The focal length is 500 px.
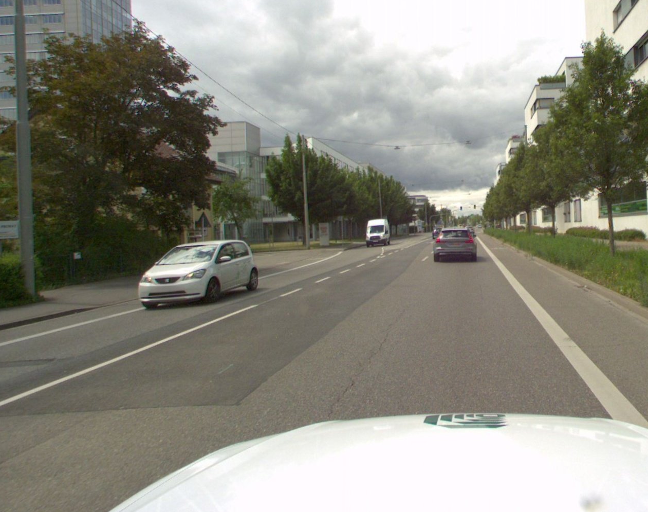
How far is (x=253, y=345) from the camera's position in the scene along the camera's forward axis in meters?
7.27

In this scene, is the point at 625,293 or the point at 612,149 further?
the point at 612,149

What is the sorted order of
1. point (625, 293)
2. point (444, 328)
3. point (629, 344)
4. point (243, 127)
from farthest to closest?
point (243, 127) → point (625, 293) → point (444, 328) → point (629, 344)

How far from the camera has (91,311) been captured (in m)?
13.8

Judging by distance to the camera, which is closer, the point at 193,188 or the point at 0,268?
the point at 0,268

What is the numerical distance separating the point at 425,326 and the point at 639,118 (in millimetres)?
11740

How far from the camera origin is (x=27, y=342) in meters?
9.79

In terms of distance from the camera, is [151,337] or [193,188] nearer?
[151,337]

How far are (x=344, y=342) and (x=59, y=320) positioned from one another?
26.8 ft

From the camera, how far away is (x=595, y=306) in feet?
26.7

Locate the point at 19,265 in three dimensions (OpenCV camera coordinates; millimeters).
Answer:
(-7410, 175, 15392)

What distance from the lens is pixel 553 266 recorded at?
15.2 meters

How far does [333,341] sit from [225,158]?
79.7m

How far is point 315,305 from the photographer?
10.5 meters

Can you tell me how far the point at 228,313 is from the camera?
1047 cm

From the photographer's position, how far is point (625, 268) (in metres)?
12.3

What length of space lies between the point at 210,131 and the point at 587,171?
16017 millimetres

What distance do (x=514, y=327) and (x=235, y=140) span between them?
7794 cm

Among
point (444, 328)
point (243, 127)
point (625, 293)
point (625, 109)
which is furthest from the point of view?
point (243, 127)

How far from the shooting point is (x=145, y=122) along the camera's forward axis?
21.4 m

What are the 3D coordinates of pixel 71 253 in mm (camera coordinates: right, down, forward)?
(-9414, -194, 23077)

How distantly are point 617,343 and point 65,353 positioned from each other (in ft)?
24.7

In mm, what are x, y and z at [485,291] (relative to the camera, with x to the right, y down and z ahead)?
(3667, 835, 10837)
